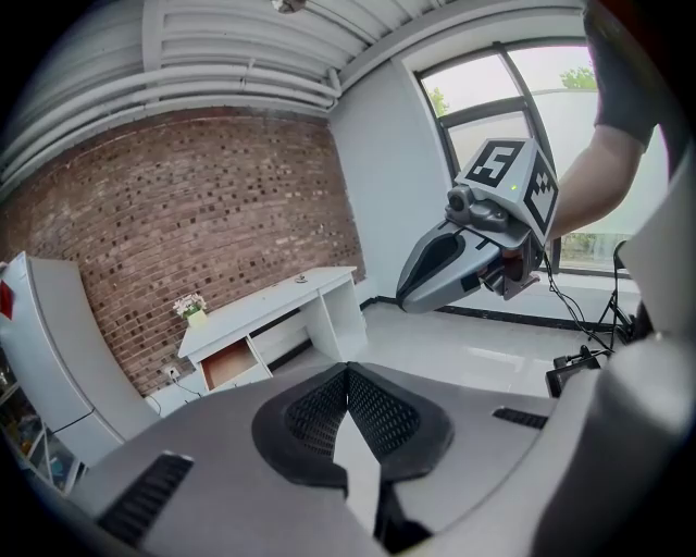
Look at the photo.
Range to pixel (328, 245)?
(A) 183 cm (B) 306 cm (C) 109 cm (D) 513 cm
A
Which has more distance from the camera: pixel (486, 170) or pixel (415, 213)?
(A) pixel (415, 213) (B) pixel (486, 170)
A
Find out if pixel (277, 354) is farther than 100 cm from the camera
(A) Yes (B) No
A
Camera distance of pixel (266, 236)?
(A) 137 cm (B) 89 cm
A
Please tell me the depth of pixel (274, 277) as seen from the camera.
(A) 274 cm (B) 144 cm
B
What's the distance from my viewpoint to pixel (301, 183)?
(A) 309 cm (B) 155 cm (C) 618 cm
B
